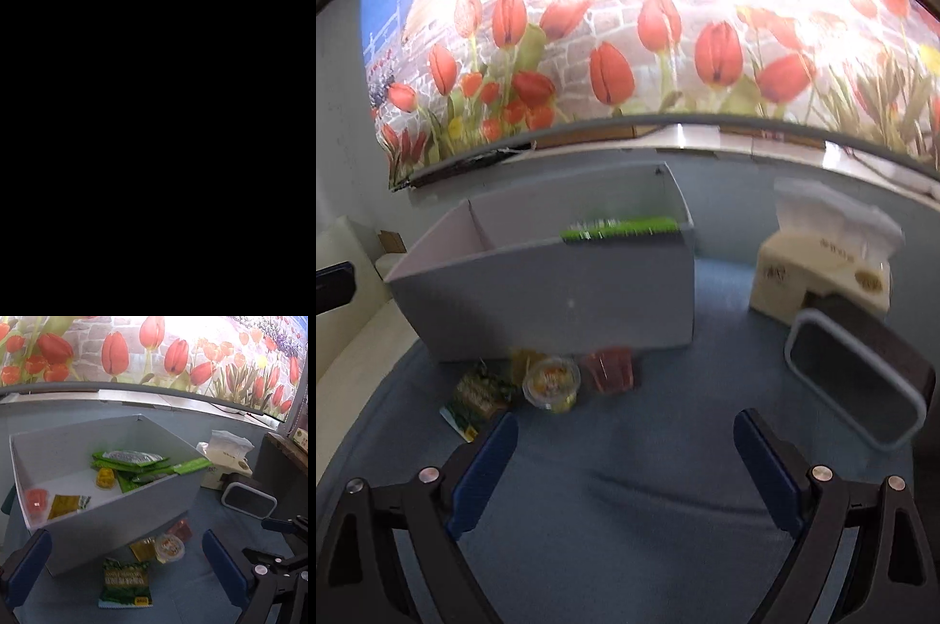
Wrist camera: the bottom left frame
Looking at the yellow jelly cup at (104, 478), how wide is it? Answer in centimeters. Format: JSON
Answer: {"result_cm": 3.8}
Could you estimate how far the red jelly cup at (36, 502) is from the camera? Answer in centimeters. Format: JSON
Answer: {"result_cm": 30.4}
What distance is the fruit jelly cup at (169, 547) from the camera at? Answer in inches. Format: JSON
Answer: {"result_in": 10.0}
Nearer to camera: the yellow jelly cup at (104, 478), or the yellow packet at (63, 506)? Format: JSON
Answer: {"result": "yellow packet"}
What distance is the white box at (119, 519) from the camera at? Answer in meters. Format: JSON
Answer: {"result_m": 0.220}
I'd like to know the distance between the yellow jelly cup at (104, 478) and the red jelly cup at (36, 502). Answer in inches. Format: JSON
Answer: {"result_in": 5.6}
